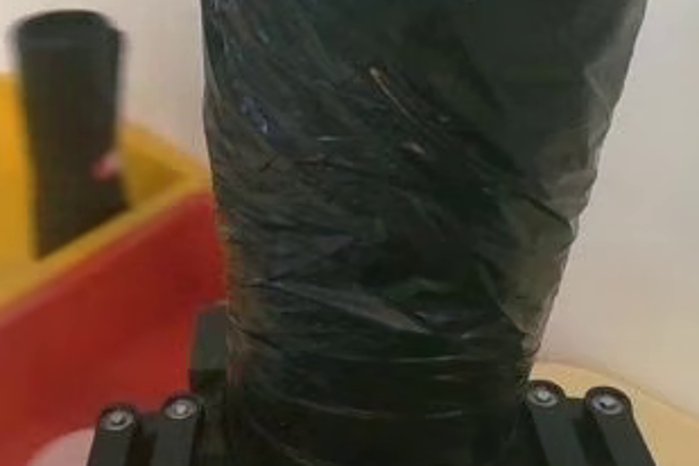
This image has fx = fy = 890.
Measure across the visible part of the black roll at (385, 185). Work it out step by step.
Actual size ≈ 4.7 cm
Endpoints: (216, 185), (591, 185)
Size in the image = 591 − 216 = 375 px
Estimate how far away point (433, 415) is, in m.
0.117
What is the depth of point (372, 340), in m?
0.110
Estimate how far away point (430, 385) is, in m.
0.114
